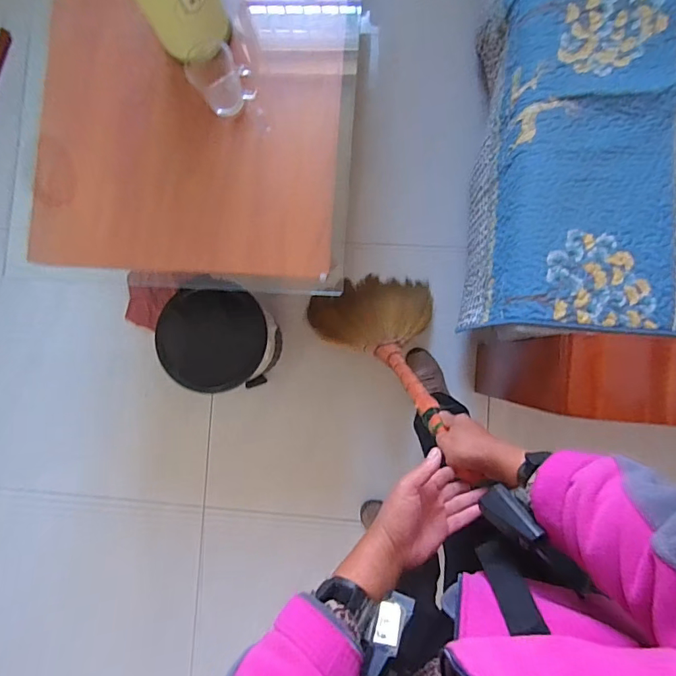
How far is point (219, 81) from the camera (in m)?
0.736
